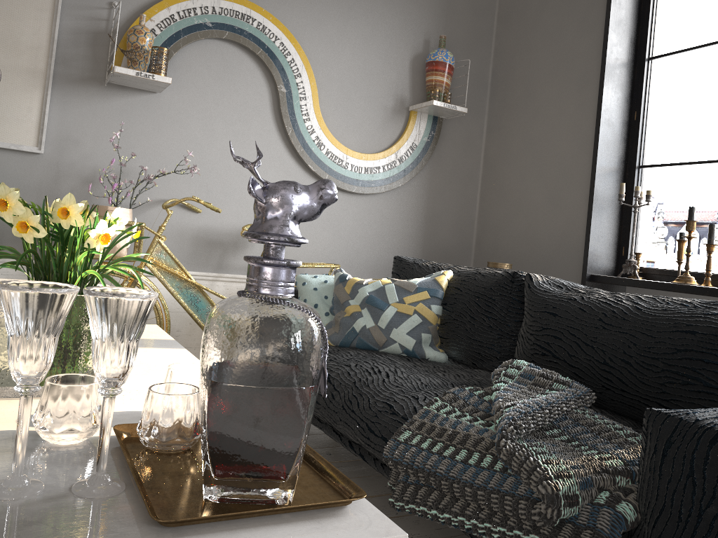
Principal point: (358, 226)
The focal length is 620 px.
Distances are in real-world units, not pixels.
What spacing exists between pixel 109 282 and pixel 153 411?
2.42m

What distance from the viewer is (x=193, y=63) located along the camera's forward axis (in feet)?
10.6

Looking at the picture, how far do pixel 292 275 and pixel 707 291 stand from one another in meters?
2.54

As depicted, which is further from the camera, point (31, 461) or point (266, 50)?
point (266, 50)

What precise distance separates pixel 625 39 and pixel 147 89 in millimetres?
2526

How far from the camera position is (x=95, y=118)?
3.00 meters

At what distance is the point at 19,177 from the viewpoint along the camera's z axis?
9.37 ft

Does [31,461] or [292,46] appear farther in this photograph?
[292,46]

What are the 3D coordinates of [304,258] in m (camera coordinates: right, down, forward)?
(-0.31, 0.18, 3.54)

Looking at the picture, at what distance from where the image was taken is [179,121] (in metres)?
3.19

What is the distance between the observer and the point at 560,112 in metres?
3.57

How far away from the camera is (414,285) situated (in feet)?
8.08

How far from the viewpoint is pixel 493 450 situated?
1.38 meters

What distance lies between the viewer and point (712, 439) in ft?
3.27

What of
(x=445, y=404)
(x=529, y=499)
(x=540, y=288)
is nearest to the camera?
(x=529, y=499)

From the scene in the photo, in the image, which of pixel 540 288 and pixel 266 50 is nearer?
pixel 540 288

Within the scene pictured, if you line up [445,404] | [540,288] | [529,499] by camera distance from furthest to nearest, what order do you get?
[540,288] > [445,404] > [529,499]

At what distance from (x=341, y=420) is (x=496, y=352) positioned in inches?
26.4

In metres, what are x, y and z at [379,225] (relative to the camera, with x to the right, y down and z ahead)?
(0.13, 0.00, 3.78)

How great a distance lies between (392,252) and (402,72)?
1.12 meters

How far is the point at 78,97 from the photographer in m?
2.96

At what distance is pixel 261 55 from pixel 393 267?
4.55 ft

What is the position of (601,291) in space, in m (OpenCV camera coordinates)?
(0.78, 0.21, 2.00)
